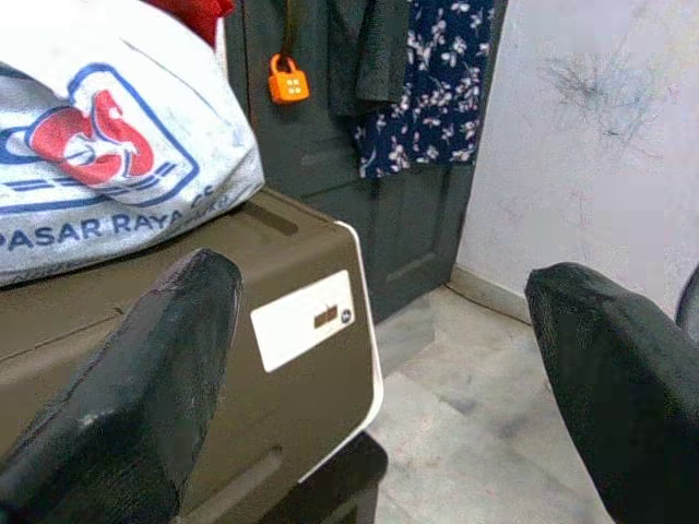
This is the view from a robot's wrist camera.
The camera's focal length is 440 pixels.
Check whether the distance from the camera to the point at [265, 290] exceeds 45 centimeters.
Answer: No.
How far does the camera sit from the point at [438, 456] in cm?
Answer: 99.4
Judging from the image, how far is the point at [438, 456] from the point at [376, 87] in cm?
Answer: 79.0
